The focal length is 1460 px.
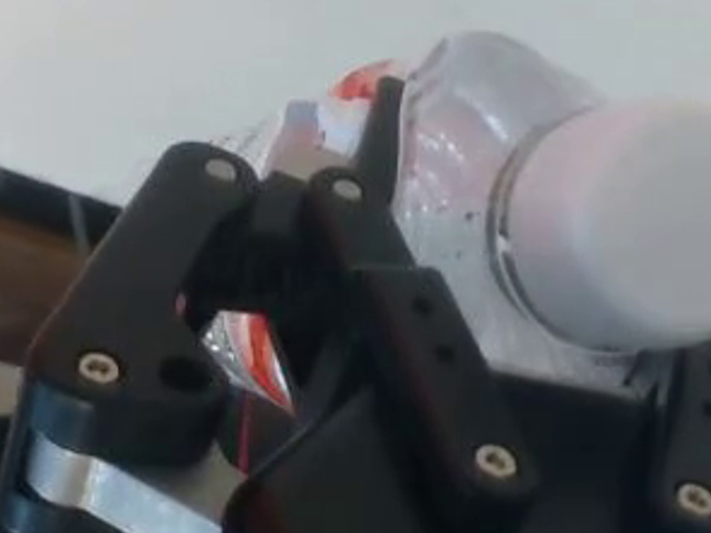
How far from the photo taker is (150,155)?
689 mm

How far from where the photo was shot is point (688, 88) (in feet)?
1.886

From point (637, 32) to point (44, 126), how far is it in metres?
0.273

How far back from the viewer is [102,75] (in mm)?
604

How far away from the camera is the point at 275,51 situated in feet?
1.868

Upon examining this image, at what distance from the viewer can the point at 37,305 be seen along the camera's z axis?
3.727ft

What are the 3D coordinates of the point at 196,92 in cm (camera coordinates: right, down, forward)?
(-6.6, -7.2, 61.4)

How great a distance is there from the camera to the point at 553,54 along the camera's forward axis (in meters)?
0.553

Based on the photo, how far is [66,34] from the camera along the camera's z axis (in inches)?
22.36

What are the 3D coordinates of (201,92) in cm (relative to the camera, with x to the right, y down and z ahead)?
(-6.4, -7.2, 61.3)

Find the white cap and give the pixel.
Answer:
(644,223)

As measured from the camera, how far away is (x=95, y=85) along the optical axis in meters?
0.615
